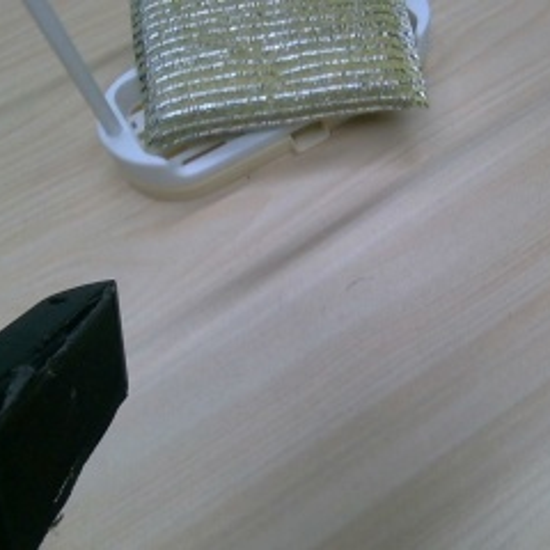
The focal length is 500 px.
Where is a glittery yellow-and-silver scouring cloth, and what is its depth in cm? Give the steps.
Position in the image: (250, 63)
Edges: (141, 76), (415, 49)
Apparent size = √((415 − 141)² + (76 − 49)²) = 275 px
Physical size ≈ 12.2 cm
Depth = focal length × physical size ÷ apparent size = 500 × 12.2 ÷ 275 = 22.2 cm
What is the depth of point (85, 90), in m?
0.19
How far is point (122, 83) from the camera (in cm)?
23.2
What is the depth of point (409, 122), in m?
0.24
